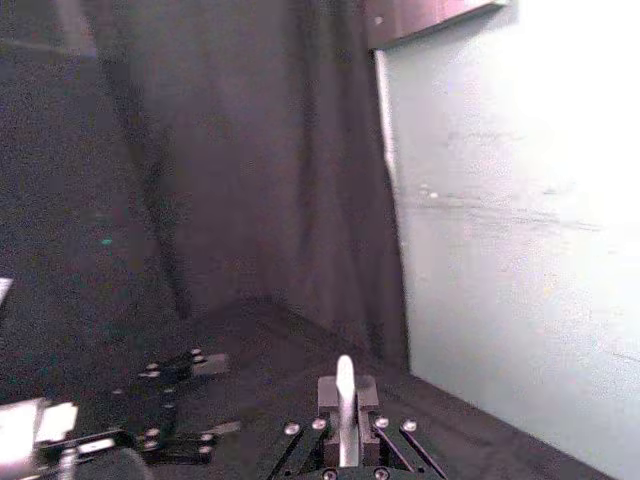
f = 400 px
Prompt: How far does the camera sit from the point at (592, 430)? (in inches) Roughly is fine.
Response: 25

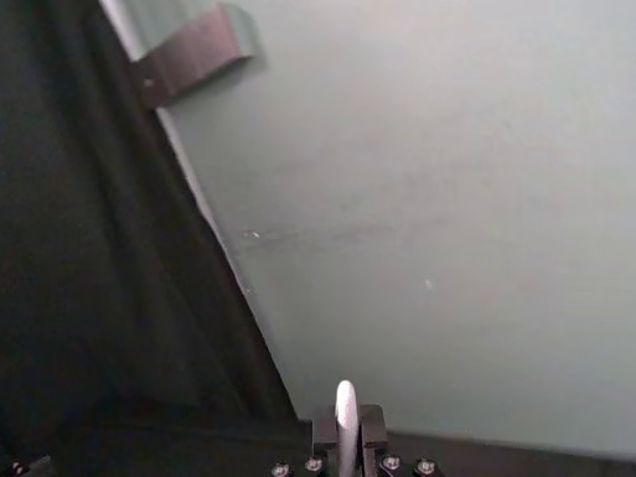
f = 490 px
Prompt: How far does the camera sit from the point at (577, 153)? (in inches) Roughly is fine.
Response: 23

